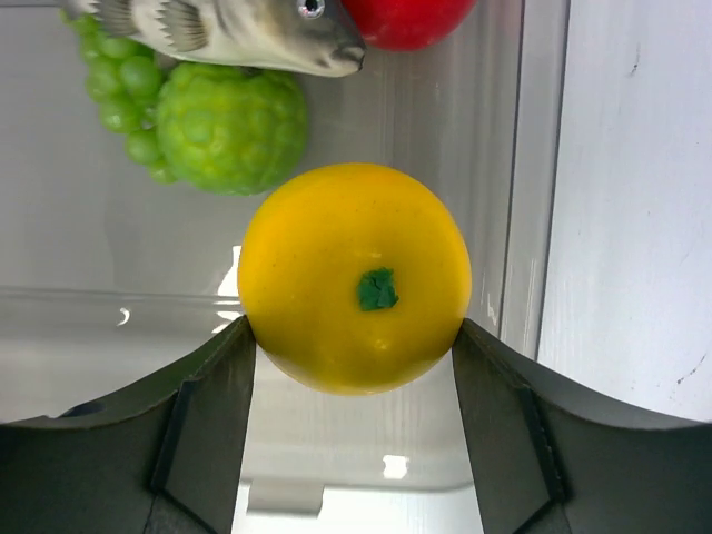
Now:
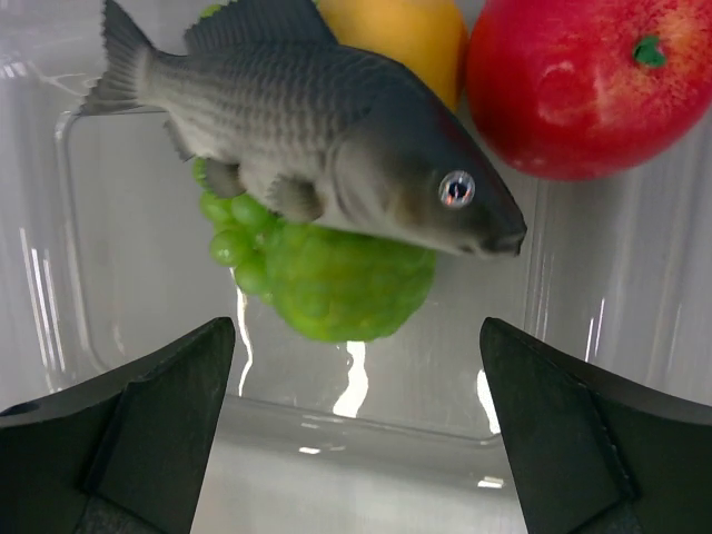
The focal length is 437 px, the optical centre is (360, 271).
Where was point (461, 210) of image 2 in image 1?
[315, 21]
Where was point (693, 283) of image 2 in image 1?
[499, 148]
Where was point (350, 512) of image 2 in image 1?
hidden
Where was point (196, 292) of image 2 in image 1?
[81, 188]
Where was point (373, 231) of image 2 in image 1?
[248, 50]
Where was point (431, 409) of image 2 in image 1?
hidden
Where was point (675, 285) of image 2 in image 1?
[488, 151]
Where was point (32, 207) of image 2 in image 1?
out of view
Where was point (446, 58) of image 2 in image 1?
out of view
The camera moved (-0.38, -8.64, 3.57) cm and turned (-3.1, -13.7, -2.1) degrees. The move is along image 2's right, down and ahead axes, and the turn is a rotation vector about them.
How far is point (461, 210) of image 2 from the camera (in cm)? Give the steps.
Same point in image 1: (315, 21)
Lens distortion: small
Without the rotation = (315, 21) rotated by (3.1, 13.7, 2.1) degrees = (430, -13)
Parallax in y = -13 - 210 = -223 px
Pixels from centre = -13 - 271 = -284 px
Depth = (focal length · move down - pixels from centre · move ahead) / parallax = (437 · (-8.64) - (-284) · 3.57) / (-223) = (-3775.68 - (-1013.88)) / (-223) = -2761.8 / (-223) = 12.4 cm
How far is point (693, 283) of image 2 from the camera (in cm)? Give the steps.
Same point in image 1: (499, 148)
Lens distortion: small
Without the rotation = (499, 148) rotated by (3.1, 13.7, 2.1) degrees = (636, 114)
Parallax in y = 114 - 283 = -169 px
Pixels from centre = 114 - 271 = -157 px
Depth = (focal length · move down - pixels from centre · move ahead) / parallax = (437 · (-8.64) - (-157) · 3.57) / (-169) = (-3775.68 - (-560.49)) / (-169) = -3215.19 / (-169) = 19.0 cm
